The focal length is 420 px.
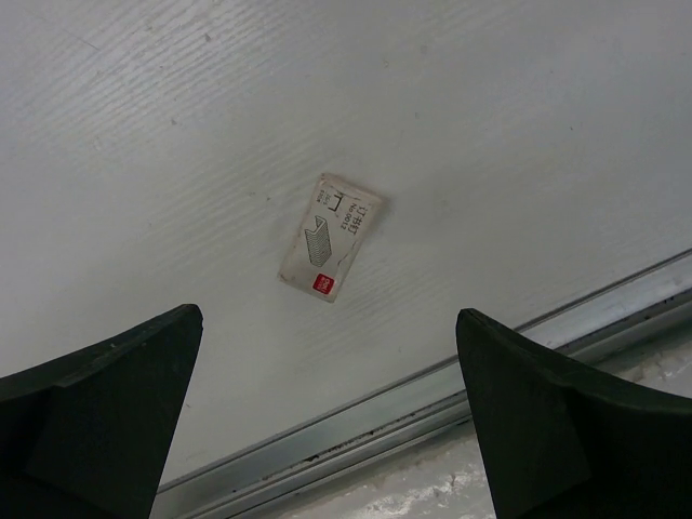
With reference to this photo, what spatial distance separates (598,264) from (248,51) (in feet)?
0.634

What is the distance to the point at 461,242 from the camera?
0.675 ft

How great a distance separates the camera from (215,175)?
0.196 m

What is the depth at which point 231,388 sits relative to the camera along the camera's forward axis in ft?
0.770

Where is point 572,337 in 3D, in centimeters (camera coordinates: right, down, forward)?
(12.4, 3.8, 22.5)

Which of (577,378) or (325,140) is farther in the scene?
(325,140)

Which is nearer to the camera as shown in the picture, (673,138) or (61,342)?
(673,138)

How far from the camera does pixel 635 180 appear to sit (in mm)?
195

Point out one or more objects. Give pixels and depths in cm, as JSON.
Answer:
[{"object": "metal rail", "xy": [433, 400], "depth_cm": 23.7}, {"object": "red label", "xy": [323, 283], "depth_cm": 20.2}]

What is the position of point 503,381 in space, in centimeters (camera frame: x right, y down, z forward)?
(4.0, 2.9, 10.5)

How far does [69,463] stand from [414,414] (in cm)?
19.2

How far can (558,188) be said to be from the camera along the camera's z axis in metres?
0.197

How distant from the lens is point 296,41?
177mm

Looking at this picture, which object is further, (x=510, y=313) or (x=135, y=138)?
(x=510, y=313)

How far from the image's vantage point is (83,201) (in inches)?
7.90

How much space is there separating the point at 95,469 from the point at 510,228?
187 millimetres

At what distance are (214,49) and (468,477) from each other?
0.267 meters

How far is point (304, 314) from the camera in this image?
0.719ft
